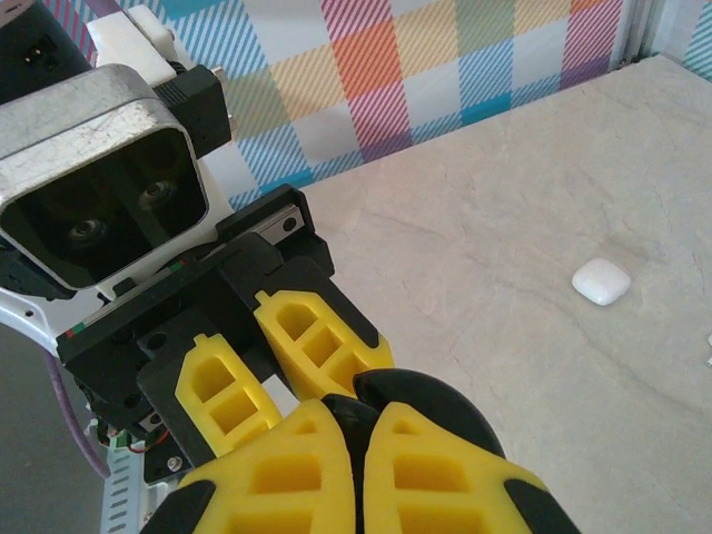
1. how far is the closed white case near x=600, y=283 from the point at x=196, y=280 in real life
In cm, please. Just the number.
41
2. Tell me the distance from the viewpoint to the closed white case near x=600, y=283. In cm, please. Just the number.
42
3. How far from the camera would you say the point at x=323, y=144 is (cm)? Just the number.
68
4. How far does the point at x=196, y=280 lie from the point of view of this shot (cm)? Just the number.
14
